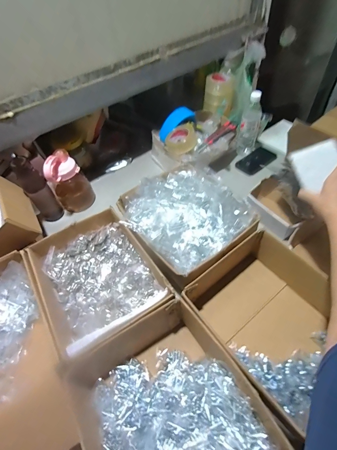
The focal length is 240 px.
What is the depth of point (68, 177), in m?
0.744
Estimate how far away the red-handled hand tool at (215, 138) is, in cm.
89.8
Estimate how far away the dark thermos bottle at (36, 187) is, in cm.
75.5
